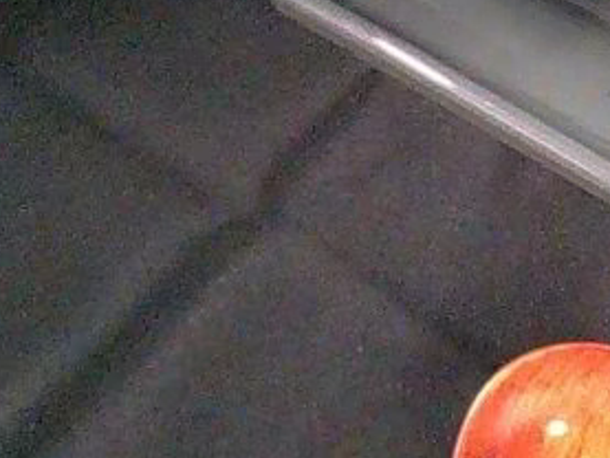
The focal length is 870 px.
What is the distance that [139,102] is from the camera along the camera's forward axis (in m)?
0.29

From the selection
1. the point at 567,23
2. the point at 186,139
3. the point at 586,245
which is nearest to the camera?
the point at 586,245

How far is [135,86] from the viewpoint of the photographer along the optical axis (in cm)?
29.7

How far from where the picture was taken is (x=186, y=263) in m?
0.27

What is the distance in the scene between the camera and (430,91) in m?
0.26

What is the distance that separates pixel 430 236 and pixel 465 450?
0.235 ft

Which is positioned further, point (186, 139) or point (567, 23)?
point (186, 139)

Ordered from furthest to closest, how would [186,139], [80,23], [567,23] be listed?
[80,23]
[186,139]
[567,23]

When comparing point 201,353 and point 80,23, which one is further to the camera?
point 80,23

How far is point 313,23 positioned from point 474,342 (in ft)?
0.38

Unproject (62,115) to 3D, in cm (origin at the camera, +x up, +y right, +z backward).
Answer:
(3.7, -7.7, -29.8)

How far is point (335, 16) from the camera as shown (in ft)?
0.89

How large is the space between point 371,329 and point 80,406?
0.278ft

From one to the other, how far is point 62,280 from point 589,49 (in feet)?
0.57

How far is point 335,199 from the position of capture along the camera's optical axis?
0.27 meters

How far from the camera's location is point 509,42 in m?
0.26

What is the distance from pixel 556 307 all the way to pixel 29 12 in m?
0.21

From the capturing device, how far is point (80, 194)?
0.29 meters

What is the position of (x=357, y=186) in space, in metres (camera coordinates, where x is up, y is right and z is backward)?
(0.013, 0.016, -0.265)

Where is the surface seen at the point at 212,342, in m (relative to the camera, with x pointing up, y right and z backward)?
(-0.033, -0.026, -0.257)

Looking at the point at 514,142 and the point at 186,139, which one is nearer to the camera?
the point at 514,142

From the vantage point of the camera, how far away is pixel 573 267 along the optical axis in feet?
0.79

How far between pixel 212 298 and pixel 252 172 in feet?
0.14
